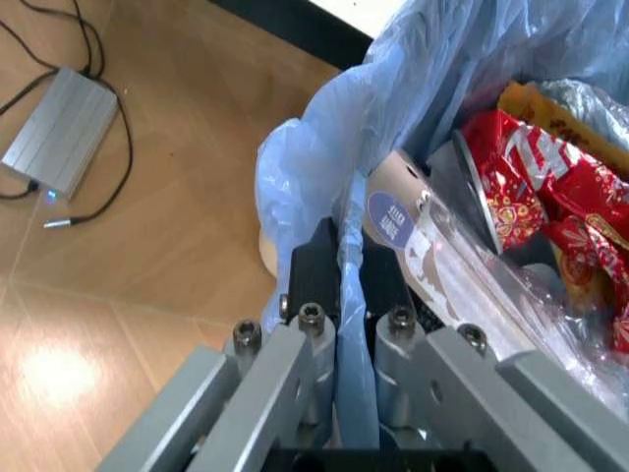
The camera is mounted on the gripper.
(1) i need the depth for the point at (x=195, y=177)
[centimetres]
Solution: ~94.7 centimeters
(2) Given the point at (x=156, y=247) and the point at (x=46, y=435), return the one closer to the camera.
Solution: The point at (x=46, y=435)
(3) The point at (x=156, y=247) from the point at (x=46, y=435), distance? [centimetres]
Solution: ~37.1 centimeters
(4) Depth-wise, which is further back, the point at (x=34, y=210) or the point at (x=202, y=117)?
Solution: The point at (x=202, y=117)
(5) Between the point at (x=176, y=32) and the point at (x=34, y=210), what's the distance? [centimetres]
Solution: ~58.3 centimeters
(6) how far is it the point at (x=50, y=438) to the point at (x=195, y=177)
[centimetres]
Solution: ~56.4 centimeters
